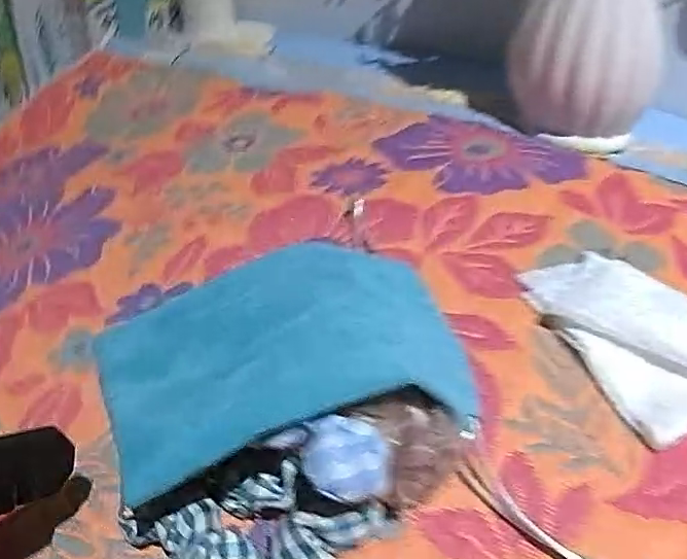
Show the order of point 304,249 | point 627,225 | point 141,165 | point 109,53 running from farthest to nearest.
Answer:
point 109,53 → point 141,165 → point 627,225 → point 304,249

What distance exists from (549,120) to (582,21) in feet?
0.22

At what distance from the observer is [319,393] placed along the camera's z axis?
0.484 ft

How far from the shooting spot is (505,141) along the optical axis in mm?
362

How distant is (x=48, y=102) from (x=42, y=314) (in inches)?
10.64

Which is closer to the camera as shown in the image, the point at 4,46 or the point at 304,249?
the point at 304,249

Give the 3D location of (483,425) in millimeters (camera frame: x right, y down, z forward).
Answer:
(45, 47, 197)

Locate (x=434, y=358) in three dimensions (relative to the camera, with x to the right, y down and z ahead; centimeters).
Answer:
(2.6, 2.3, 18.0)

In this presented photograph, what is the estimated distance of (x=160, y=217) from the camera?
0.32 m

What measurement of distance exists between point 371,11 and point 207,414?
0.49 metres

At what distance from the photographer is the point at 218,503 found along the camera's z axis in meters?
0.16

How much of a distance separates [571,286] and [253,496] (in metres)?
0.15

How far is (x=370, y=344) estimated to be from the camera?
16.2 cm

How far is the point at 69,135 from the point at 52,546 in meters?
0.34

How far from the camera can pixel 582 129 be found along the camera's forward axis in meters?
0.35

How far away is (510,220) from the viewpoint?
295 millimetres

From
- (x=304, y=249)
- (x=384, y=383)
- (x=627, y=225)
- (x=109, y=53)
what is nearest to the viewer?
(x=384, y=383)

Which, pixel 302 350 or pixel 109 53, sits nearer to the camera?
pixel 302 350

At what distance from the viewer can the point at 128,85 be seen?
467mm

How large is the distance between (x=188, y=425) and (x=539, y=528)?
0.335 feet

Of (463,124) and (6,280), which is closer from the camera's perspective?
(6,280)

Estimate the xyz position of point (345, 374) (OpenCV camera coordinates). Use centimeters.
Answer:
(0.0, 2.3, 15.3)

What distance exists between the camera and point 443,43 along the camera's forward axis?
531 mm
